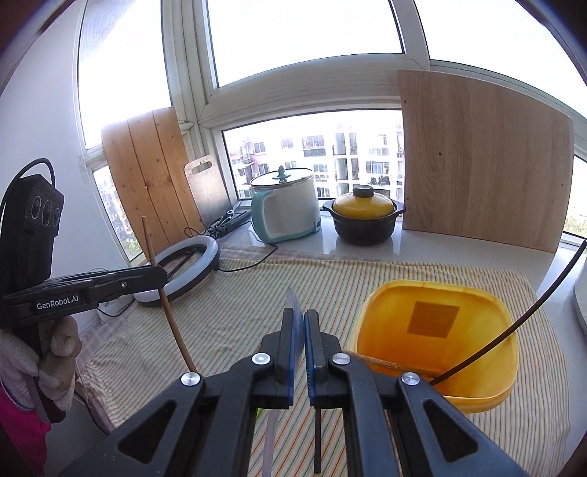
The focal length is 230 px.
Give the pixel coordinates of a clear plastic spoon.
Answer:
(292, 299)

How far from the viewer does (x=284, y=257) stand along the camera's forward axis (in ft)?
1.700

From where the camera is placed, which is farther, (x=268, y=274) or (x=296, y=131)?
(x=296, y=131)

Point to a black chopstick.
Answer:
(514, 326)

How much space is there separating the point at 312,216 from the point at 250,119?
383mm

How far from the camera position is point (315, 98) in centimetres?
49.1

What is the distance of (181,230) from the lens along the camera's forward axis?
0.657 m

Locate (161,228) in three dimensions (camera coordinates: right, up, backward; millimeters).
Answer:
(-398, 79, -589)

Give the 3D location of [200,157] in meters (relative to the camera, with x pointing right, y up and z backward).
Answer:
(-0.339, 0.352, -0.710)

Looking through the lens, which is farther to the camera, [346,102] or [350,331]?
[346,102]

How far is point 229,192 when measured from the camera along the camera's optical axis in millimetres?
822

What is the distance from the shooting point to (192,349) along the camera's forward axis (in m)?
0.328

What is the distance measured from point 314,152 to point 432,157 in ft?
1.177

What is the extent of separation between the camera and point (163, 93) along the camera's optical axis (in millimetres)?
543

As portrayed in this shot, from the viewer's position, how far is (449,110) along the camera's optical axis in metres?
0.343

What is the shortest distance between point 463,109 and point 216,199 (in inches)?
32.20

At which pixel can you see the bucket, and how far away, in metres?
(440, 323), 0.197 metres

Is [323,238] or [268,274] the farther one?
[323,238]

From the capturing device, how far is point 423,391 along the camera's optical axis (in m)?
0.059

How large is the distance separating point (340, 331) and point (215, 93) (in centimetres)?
77.6
